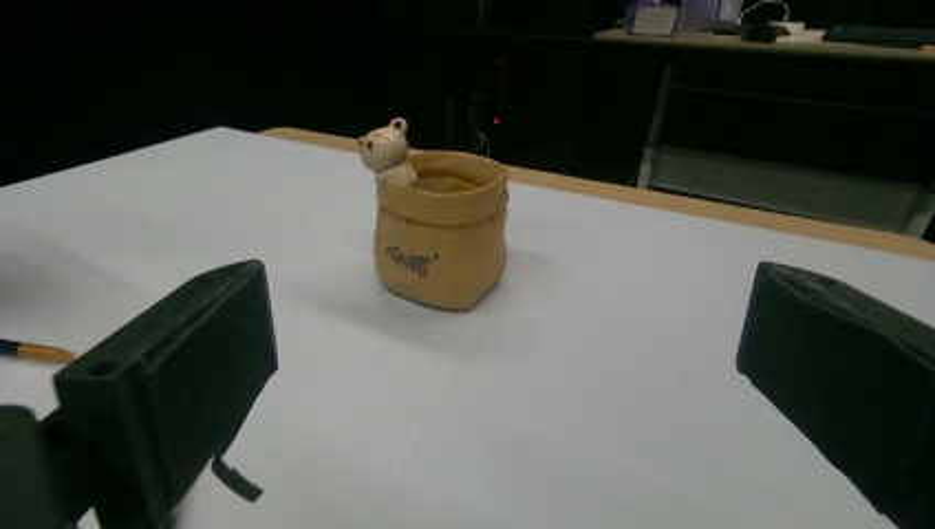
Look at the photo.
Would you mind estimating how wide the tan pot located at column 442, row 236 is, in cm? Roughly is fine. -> About 7 centimeters
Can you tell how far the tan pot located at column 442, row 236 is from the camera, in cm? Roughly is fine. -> About 26 centimeters
